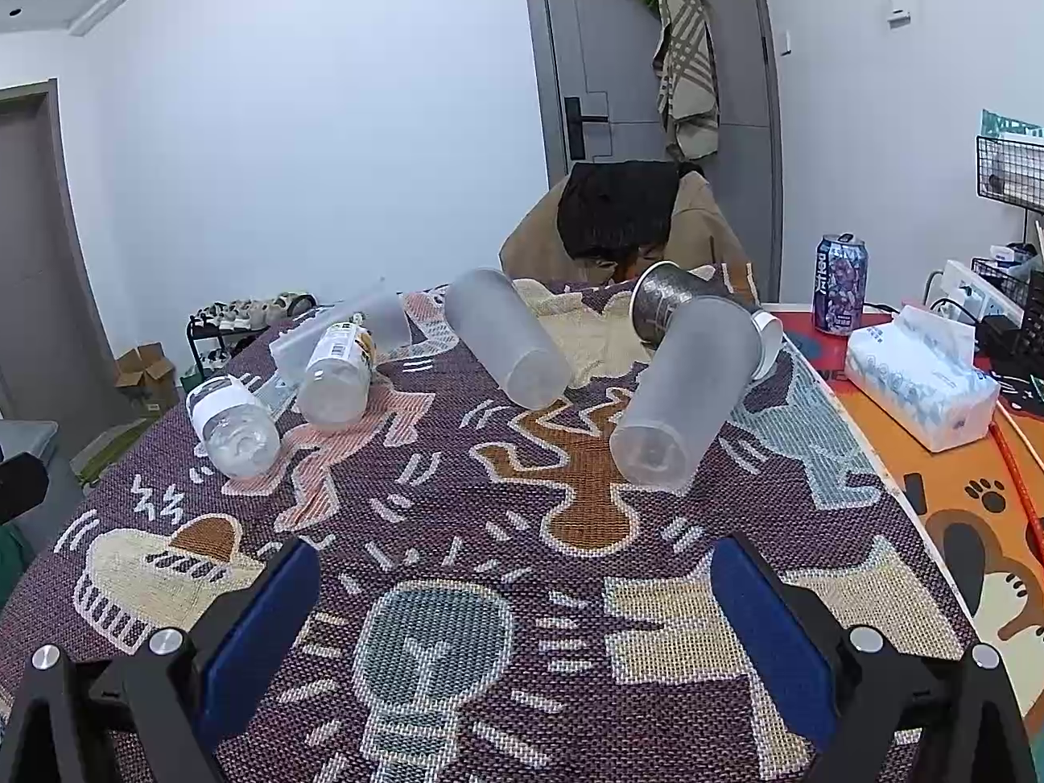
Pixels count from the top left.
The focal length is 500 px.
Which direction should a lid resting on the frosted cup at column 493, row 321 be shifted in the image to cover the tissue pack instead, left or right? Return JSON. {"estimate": "right"}
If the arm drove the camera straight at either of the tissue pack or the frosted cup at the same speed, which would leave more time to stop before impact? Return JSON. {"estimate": "the frosted cup"}
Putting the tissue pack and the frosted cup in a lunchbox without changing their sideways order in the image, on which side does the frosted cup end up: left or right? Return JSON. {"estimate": "left"}
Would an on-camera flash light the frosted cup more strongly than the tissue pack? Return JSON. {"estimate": "no"}
